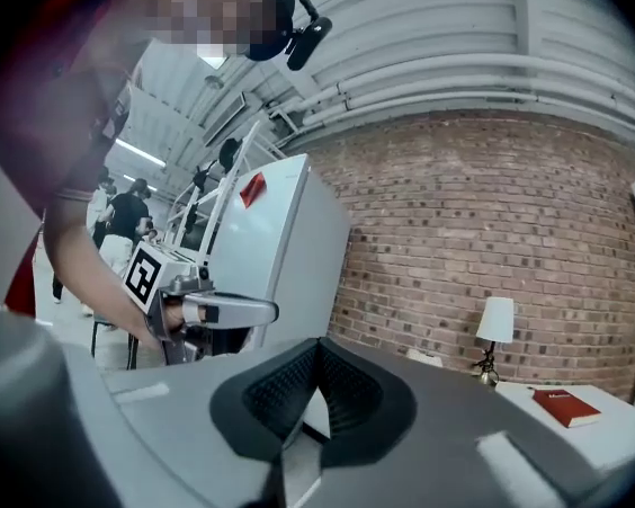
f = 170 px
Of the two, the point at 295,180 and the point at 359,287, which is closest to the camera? It's the point at 295,180.
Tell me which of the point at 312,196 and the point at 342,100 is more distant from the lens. The point at 342,100 is further away.
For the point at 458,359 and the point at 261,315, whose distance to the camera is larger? The point at 458,359 sits farther back.
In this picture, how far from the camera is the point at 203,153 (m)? Maybe 2.719 meters.
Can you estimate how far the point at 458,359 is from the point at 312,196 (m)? About 1.026 meters, straight-line.
